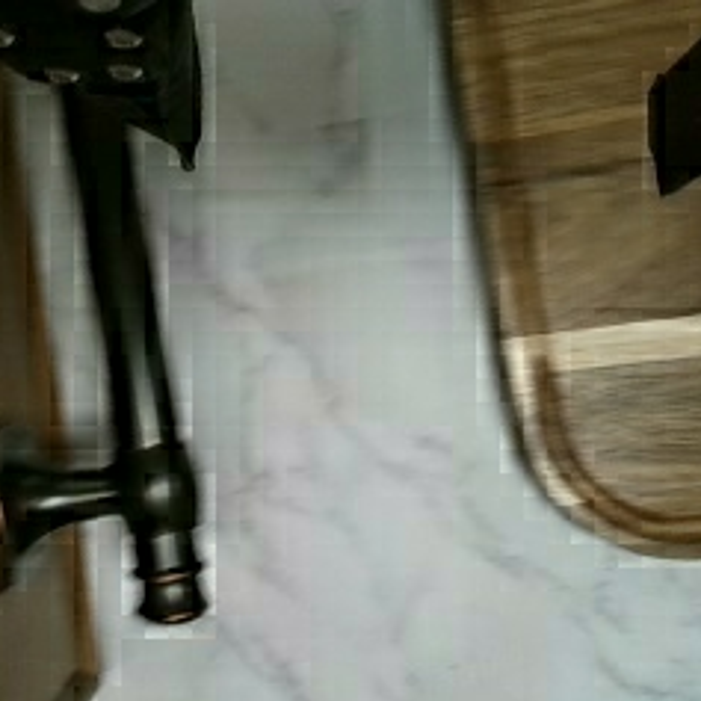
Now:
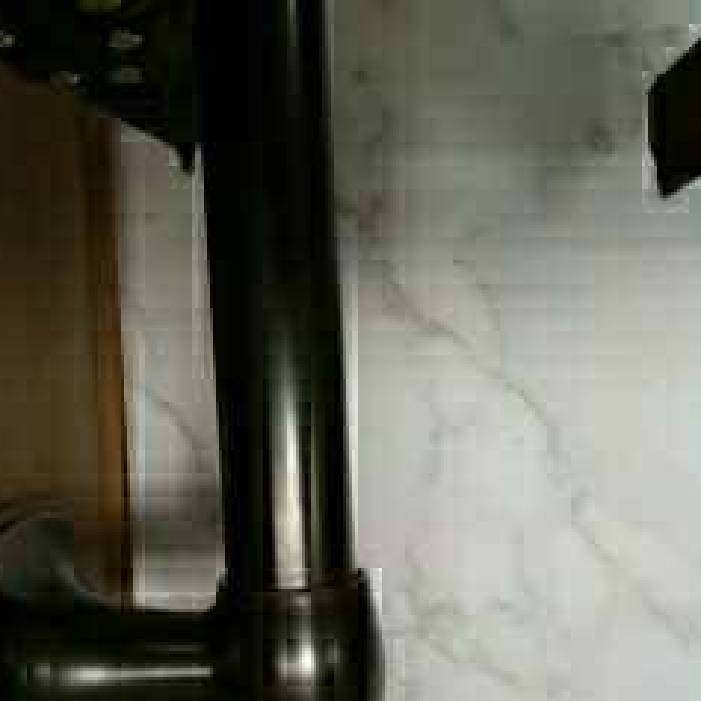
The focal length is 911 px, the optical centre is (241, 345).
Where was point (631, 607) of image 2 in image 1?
[368, 462]
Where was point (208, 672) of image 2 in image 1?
[110, 495]
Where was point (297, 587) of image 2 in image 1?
[151, 447]
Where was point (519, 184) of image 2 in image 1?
[284, 217]
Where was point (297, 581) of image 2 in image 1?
[151, 444]
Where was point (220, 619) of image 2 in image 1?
[116, 465]
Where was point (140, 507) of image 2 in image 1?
[70, 433]
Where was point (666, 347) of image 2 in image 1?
[376, 307]
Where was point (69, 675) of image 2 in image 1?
[40, 499]
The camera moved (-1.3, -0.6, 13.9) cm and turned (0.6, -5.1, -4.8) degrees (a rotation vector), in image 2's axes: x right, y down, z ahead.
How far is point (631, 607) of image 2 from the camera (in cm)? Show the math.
Match in image 1: (368, 462)
Lens distortion: small
With the camera's turn undone = (368, 462) rotated by (-0.6, 5.1, 4.8) degrees = (441, 488)
Disparity in x = 441 - 631 = -190 px
Pixels from centre = 441 - 241 = 200 px
Depth = (focal length · move right - pixels from centre · move ahead) / disparity = (911 · (-1.3) - 200 · 13.9) / (-190) = (-1184.3 - 2780) / (-190) = -3964.3 / (-190) = 20.9 cm
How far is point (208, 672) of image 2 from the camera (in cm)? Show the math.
Match in image 1: (110, 495)
Lens distortion: small
With the camera's turn undone = (110, 495) rotated by (-0.6, 5.1, 4.8) degrees = (179, 495)
Disparity in y = 495 - 672 = -177 px
Pixels from centre = 495 - 345 = 150 px
Depth = (focal length · move down - pixels from centre · move ahead) / disparity = (911 · (-0.6) - 150 · 13.9) / (-177) = (-546.6 - 2085) / (-177) = -2631.6 / (-177) = 14.9 cm
